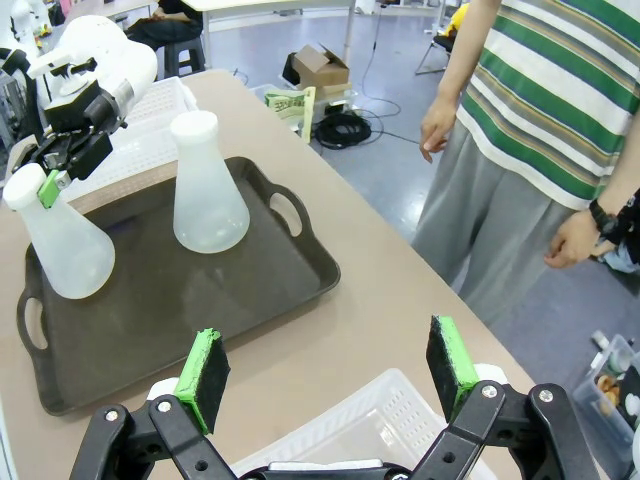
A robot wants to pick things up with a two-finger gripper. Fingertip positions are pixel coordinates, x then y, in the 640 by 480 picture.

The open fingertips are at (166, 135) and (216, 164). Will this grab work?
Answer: Yes

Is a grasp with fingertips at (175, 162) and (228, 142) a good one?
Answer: Yes

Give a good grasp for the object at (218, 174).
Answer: [[166, 156], [230, 144]]

